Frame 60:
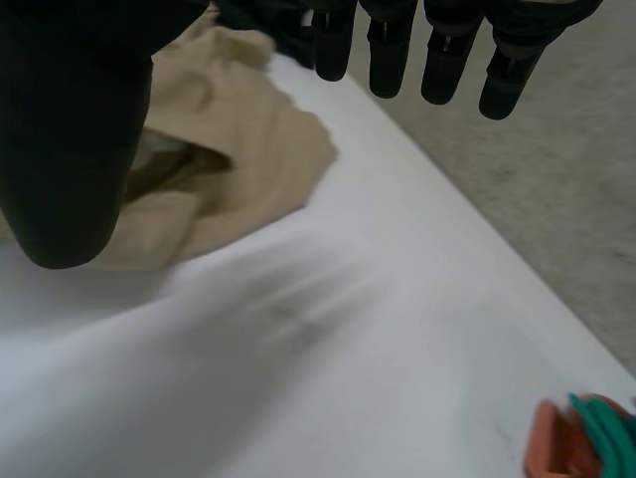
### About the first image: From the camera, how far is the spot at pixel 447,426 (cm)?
29.6 centimetres

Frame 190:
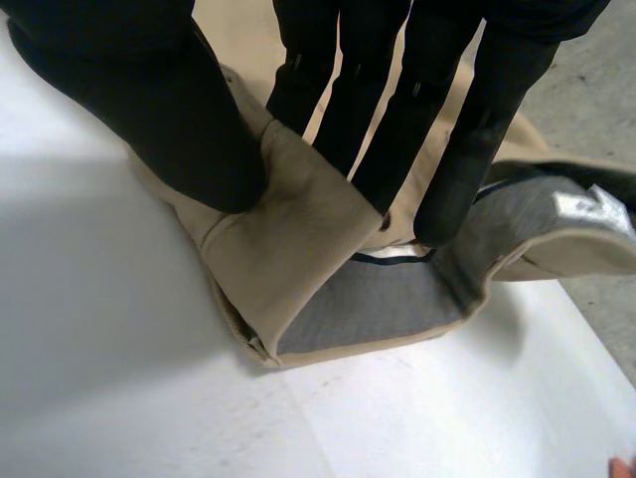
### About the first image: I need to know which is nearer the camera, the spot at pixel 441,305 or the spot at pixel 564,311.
the spot at pixel 441,305

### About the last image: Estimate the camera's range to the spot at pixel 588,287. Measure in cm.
53.8 centimetres

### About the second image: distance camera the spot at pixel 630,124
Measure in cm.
49.1 centimetres

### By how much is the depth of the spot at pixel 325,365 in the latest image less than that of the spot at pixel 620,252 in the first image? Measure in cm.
42.9 centimetres

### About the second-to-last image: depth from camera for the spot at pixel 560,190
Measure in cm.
60.5 centimetres

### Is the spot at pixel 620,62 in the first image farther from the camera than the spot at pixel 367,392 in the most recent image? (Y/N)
Y

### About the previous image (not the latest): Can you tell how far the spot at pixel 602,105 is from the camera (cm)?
55.2 centimetres

